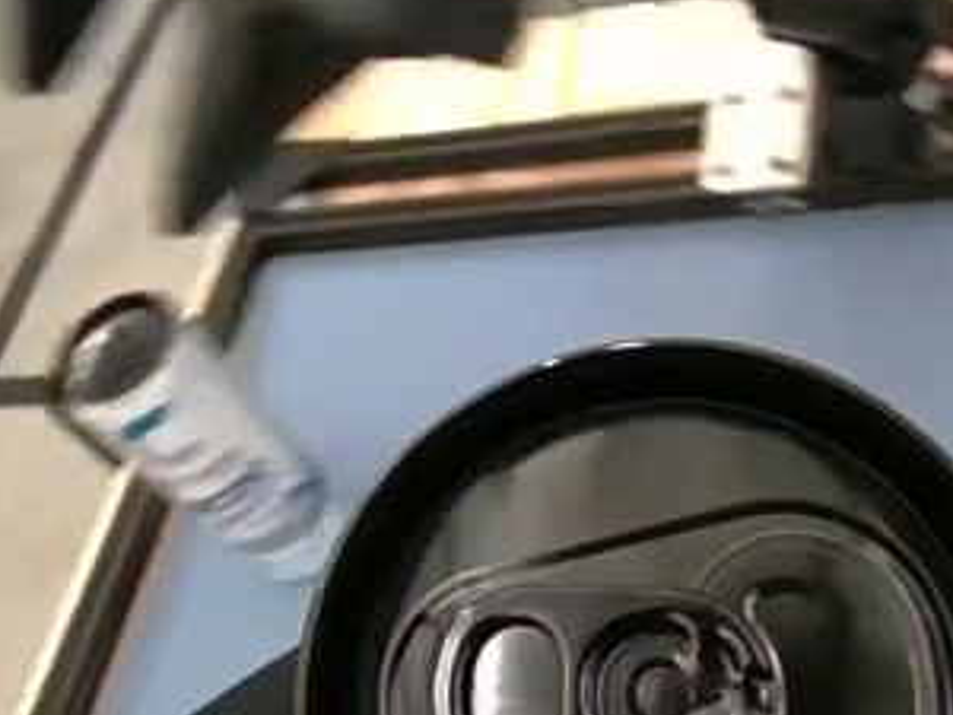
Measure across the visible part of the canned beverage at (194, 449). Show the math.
True span ≈ 5.2 cm
Opposite edges: (160, 491), (243, 391)
Span in pixels = √((243 − 160)² + (491 − 391)²) = 130 px
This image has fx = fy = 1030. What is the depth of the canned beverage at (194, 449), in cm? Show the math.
Distance = focal length × true span ÷ span in pixels = 1030 × 5.2 ÷ 130 = 41.2 cm
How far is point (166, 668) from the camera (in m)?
0.509
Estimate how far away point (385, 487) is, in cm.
8.6
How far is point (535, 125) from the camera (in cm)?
62.2
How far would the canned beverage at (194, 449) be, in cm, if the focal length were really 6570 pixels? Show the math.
Distance = focal length × true span ÷ span in pixels = 6570 × 5.2 ÷ 130 = 262.8 cm
